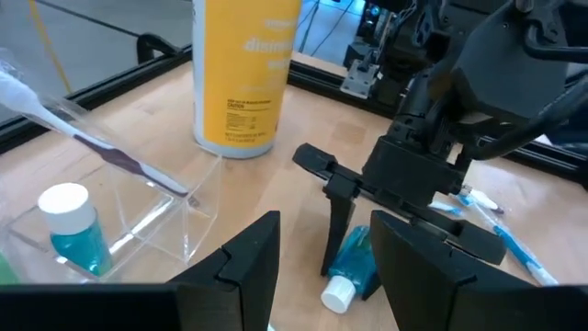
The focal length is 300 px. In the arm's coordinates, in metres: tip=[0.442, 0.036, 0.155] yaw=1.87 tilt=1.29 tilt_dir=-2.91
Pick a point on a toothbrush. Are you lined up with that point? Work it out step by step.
Toothbrush: pixel (19, 97)
Spot straight below the gripper: below the picture
Gap right in the picture ≈ -0.150 m
Gap up in the picture ≈ 0.062 m
Picture right, in the arm's axes = (cos(yaw), sin(yaw)) = (cos(1.87), sin(1.87)) = (-0.295, 0.956)
Picture up, in the arm's axes = (-sin(yaw), cos(yaw)) = (-0.956, -0.295)
Move = gap right × picture right + gap up × picture up = -0.150 × (-0.295, 0.956) + 0.062 × (-0.956, -0.295) = (-0.015, -0.162) m
Target = tip + move = (0.442, 0.036) + (-0.015, -0.162) = (0.427, -0.126) m
Length of the move = √((-0.015)² + (-0.162)²) = 0.163 m
Lined up (within 0.02 m)? 0.163 ≥ 0.02, so no
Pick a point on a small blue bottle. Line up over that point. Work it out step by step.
Small blue bottle: pixel (352, 269)
Spot straight below the gripper: below the picture
Gap right in the picture ≈ 0.066 m
Gap up in the picture ≈ 0.074 m
Picture right, in the arm's axes = (cos(yaw), sin(yaw)) = (cos(1.87), sin(1.87)) = (-0.295, 0.956)
Picture up, in the arm's axes = (-sin(yaw), cos(yaw)) = (-0.956, -0.295)
Move = gap right × picture right + gap up × picture up = 0.066 × (-0.295, 0.956) + 0.074 × (-0.956, -0.295) = (-0.090, 0.041) m
Target = tip + move = (0.442, 0.036) + (-0.090, 0.041) = (0.352, 0.077) m
Length of the move = √((-0.090)² + 0.041²) = 0.099 m
Lined up already (within 0.02 m)? 0.099 ≥ 0.02, so no
